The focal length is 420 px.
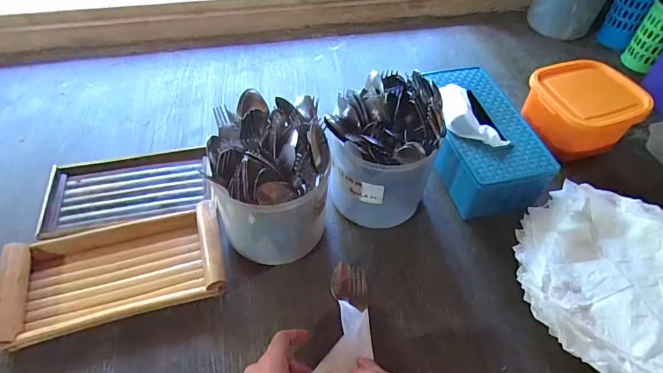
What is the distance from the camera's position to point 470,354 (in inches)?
18.76

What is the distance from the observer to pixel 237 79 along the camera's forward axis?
30.27 inches

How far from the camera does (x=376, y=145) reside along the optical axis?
0.472 metres

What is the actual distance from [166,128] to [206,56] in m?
0.199

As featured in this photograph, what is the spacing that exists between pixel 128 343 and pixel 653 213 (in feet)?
2.212

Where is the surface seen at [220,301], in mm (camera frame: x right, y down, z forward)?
(-134, 139, 502)

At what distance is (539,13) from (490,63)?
173 millimetres

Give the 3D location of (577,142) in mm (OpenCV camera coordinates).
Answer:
(368, -66, 621)

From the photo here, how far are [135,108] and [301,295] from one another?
453 mm

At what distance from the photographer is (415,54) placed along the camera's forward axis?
0.839 m

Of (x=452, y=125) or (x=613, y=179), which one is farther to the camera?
(x=613, y=179)

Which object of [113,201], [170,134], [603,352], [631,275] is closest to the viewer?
[603,352]

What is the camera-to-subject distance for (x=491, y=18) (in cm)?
95.6

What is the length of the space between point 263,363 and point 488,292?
29.0cm

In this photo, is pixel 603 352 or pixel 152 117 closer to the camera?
pixel 603 352

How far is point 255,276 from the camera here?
52.7cm

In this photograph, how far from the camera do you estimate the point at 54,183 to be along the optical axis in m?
0.593

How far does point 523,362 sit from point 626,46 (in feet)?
2.376

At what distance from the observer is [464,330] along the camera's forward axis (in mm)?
491

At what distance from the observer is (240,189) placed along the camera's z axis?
42.4 centimetres

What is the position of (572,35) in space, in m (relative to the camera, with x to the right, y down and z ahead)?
(0.509, -0.320, 0.877)

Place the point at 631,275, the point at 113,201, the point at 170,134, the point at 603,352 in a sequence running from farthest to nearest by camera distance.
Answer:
the point at 170,134 > the point at 113,201 > the point at 631,275 > the point at 603,352

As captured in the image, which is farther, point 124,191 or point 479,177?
point 124,191
